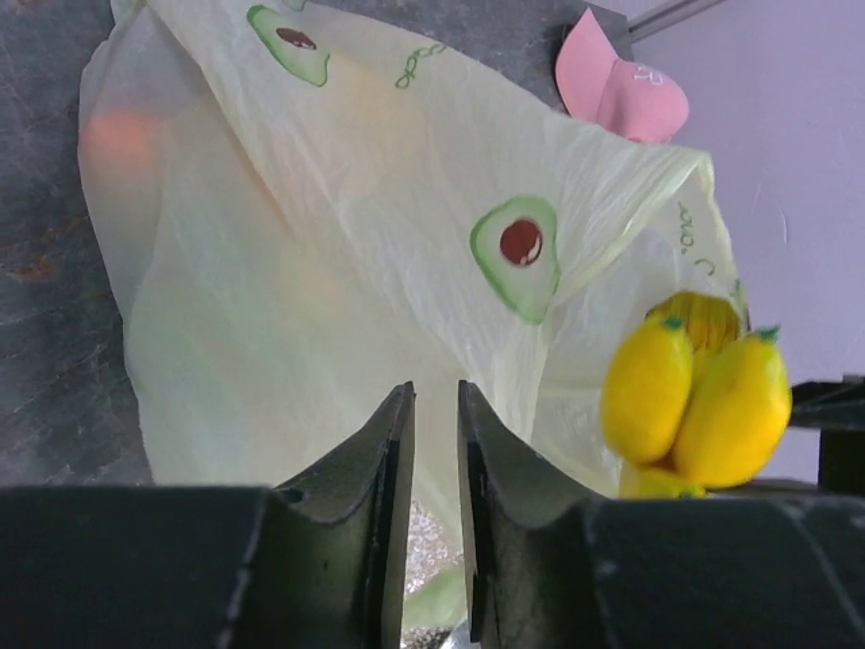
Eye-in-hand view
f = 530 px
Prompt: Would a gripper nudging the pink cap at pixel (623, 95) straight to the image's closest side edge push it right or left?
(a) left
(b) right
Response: (b)

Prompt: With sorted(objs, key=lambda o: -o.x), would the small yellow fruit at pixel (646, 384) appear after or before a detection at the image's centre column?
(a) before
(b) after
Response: (a)

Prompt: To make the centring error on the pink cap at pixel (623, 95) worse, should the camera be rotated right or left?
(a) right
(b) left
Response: (b)

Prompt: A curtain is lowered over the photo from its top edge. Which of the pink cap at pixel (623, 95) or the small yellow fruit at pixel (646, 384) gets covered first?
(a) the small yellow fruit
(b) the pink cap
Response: (b)

